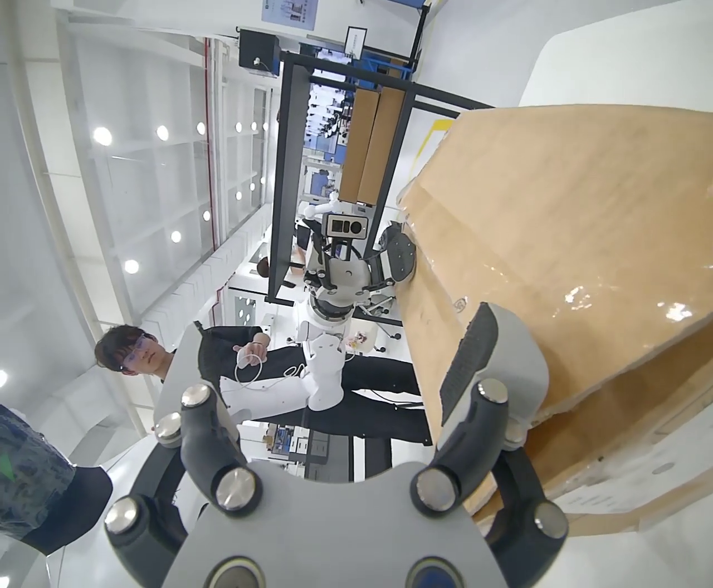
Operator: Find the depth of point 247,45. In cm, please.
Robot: 322.5 centimeters
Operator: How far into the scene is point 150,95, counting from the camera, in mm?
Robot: 3539 millimeters
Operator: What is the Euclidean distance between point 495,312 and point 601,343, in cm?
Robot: 4.4 centimeters
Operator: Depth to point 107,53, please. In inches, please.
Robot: 110.5 inches
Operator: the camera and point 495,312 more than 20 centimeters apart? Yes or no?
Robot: No
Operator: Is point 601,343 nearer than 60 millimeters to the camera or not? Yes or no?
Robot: No
